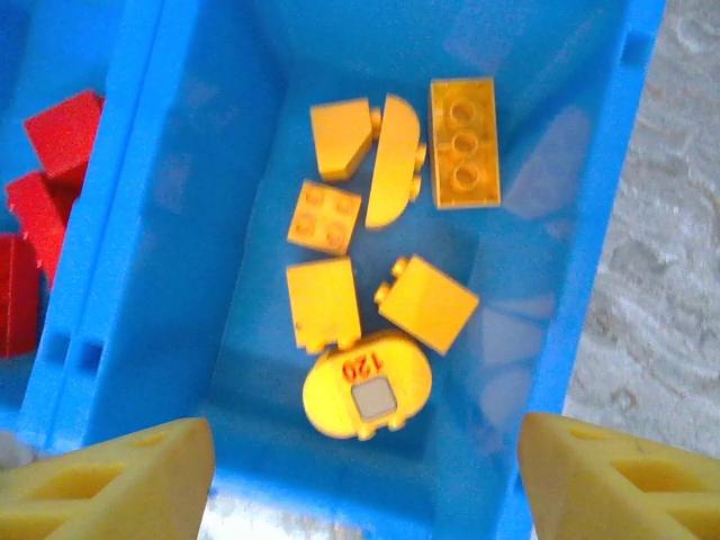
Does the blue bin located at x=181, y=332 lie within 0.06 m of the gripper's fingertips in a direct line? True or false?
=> False
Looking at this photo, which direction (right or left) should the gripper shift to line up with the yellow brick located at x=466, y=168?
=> right
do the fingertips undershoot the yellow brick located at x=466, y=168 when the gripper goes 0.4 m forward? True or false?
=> False
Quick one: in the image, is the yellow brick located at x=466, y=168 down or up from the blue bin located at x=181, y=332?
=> up
